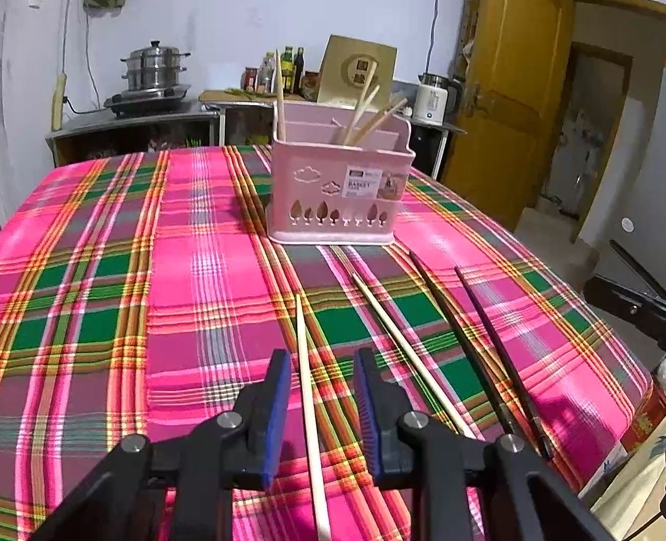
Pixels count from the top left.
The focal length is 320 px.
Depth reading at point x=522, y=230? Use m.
roughly 2.39 m
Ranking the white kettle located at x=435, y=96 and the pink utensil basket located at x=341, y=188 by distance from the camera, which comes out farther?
the white kettle
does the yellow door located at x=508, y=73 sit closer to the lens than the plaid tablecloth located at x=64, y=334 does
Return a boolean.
false
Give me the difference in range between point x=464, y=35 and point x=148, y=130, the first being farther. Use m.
roughly 0.32 m
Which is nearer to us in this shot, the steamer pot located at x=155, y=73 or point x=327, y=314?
point x=327, y=314
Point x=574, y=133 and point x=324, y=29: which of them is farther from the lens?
point x=574, y=133
